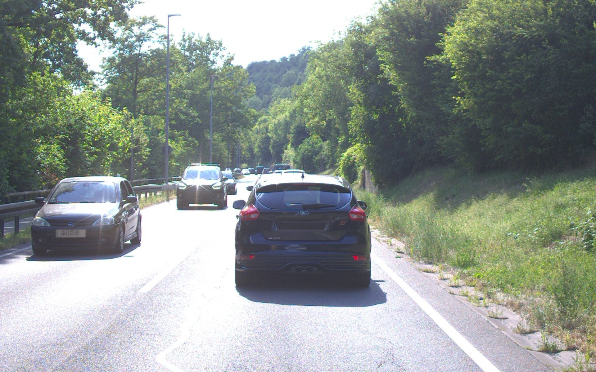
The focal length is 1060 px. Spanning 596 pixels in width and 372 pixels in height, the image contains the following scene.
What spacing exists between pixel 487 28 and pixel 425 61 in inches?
269

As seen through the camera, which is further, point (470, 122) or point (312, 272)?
point (470, 122)

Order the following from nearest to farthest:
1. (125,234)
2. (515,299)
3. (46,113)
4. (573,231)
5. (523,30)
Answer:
(515,299), (573,231), (125,234), (523,30), (46,113)

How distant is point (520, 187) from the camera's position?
1049 inches

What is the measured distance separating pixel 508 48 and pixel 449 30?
680cm

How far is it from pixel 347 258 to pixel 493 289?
189cm

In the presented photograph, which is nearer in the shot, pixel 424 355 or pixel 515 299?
pixel 424 355

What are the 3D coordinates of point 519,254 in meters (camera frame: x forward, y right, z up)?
(16.35, 3.43, -1.11)

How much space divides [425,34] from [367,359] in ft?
89.4

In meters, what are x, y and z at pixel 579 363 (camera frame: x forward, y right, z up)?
(8.40, 2.24, -1.42)

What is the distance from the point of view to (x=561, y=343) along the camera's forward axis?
9632 millimetres

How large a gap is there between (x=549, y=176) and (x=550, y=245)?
32.9ft

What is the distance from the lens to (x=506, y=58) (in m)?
28.1

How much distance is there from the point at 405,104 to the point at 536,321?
110 feet

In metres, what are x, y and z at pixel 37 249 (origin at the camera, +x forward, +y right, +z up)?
(20.69, -5.03, -1.30)

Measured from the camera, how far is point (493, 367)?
8.36 metres

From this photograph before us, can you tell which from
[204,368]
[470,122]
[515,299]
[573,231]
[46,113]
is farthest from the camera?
[46,113]

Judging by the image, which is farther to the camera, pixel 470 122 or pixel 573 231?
pixel 470 122

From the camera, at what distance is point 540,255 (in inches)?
623

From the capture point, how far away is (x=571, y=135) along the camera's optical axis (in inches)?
1078

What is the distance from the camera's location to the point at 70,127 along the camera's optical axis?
48485 mm

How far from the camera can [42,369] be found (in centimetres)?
814

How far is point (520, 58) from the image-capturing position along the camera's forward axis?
26.8 metres
